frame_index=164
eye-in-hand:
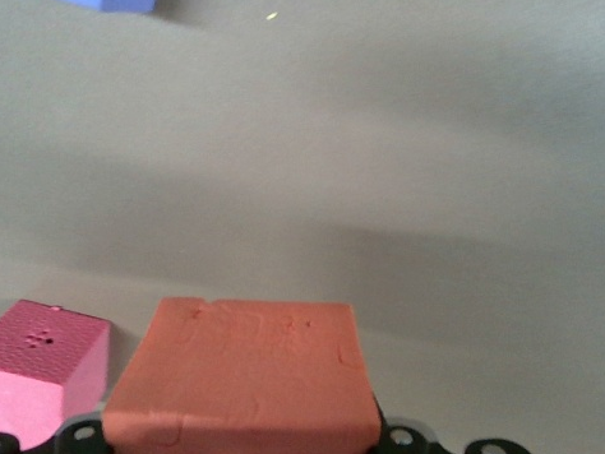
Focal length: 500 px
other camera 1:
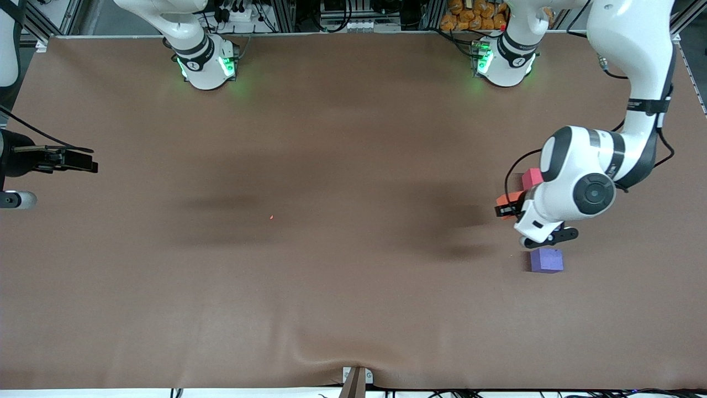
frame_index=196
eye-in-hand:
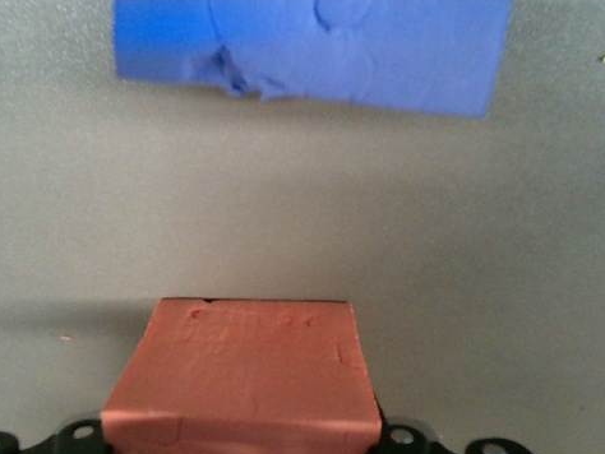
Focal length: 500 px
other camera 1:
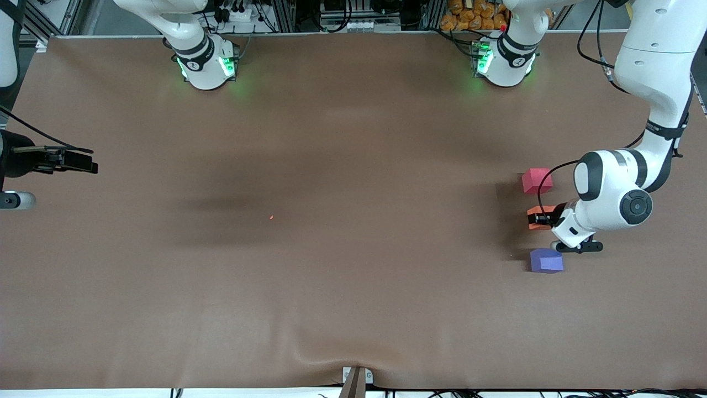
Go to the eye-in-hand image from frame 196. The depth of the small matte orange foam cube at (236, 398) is 11.4 cm.
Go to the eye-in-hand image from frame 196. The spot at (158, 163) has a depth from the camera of 14.1 cm.
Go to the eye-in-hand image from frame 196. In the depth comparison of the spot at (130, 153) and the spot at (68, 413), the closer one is the spot at (130, 153).
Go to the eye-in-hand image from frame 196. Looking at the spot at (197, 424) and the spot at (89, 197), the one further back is the spot at (89, 197).
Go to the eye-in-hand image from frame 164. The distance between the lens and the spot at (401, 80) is 23.9 cm.
